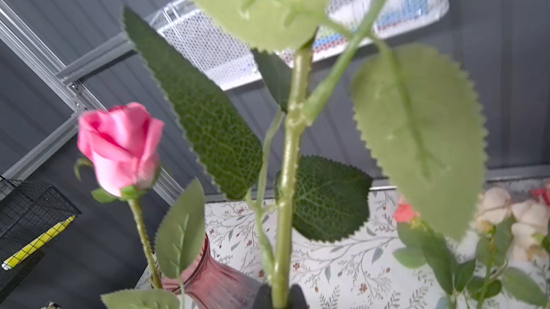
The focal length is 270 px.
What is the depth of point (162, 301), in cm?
20.1
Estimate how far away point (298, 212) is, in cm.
9.3
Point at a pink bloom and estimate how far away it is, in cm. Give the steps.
Pixel: (120, 134)
Endpoints: (115, 107), (130, 185)
Size in pixels = √((130 - 115)² + (185 - 107)²) = 79 px
True size ≈ 4.7 cm
Distance = focal length · true size / size in pixels = 270 · 4.7 / 79 = 16.1 cm
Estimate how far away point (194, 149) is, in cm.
7.5
